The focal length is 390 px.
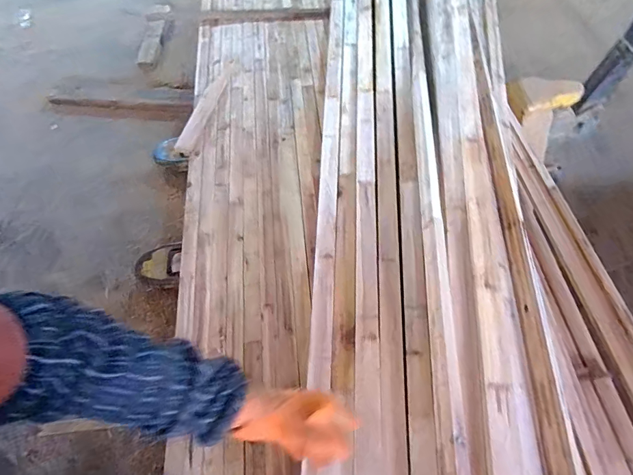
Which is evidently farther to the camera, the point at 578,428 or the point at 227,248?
the point at 227,248

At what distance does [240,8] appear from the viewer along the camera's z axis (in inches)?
61.86

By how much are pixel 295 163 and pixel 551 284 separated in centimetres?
73.4

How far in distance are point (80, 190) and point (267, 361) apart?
1.275 m

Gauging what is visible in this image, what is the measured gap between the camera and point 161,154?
1581 millimetres

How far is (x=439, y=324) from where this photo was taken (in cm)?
57.6

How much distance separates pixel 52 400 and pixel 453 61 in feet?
3.346

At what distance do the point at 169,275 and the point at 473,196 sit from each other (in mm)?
1028

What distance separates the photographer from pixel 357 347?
0.677m

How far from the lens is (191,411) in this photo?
1.257 feet

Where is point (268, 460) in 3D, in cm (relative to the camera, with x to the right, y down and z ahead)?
(-9.8, 45.4, 78.3)

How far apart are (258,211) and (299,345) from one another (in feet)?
1.259

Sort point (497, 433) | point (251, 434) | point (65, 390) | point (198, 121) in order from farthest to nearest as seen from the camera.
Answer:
1. point (198, 121)
2. point (497, 433)
3. point (251, 434)
4. point (65, 390)

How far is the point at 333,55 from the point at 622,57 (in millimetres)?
797

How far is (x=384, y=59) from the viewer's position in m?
1.068

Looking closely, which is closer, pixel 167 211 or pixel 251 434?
pixel 251 434

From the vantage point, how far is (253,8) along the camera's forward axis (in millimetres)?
1586

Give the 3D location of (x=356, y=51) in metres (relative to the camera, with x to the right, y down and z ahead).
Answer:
(0.113, -0.527, 1.093)

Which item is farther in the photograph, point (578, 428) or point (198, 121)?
point (198, 121)

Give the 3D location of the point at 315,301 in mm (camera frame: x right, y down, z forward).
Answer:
(-2, 122, 736)

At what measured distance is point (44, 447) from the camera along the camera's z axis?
1.166m

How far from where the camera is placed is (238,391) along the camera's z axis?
0.396 m

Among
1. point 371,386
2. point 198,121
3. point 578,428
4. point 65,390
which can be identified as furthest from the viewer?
point 198,121
